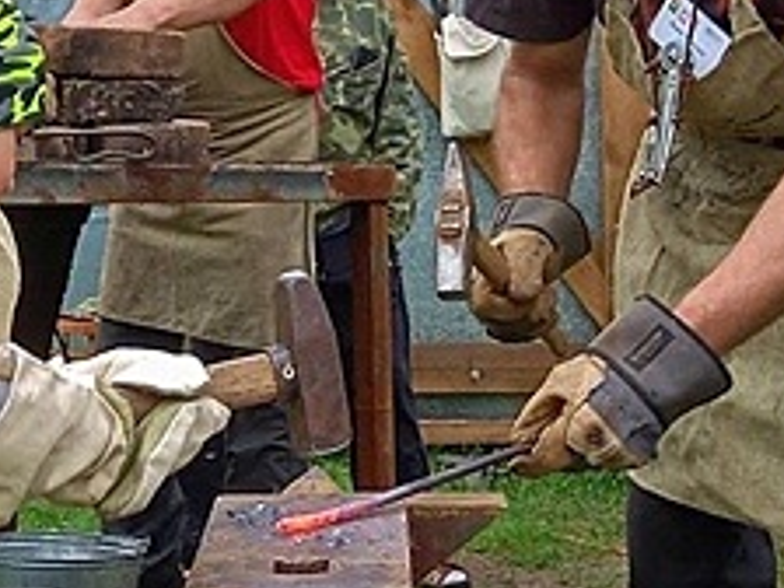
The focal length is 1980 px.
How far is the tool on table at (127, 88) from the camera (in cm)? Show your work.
Opposite edges: (22, 141), (211, 141)
Physical span ≈ 38.0 cm
Span in the image = 211 - 22 = 189 px
Depth = focal length · physical span / span in the image = 1980 · 38.0 / 189 = 398.1 cm
